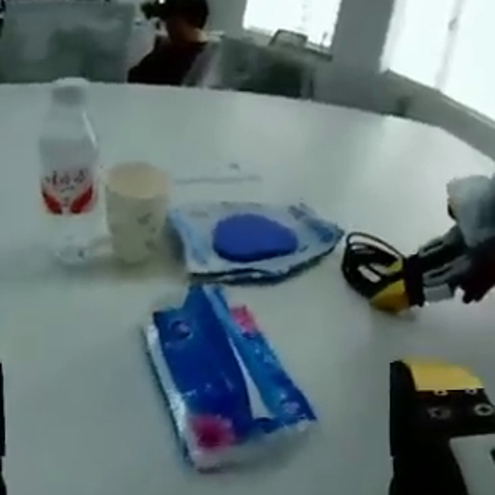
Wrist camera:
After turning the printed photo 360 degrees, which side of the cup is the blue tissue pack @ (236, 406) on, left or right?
right

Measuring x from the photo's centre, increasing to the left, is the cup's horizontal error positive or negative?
positive

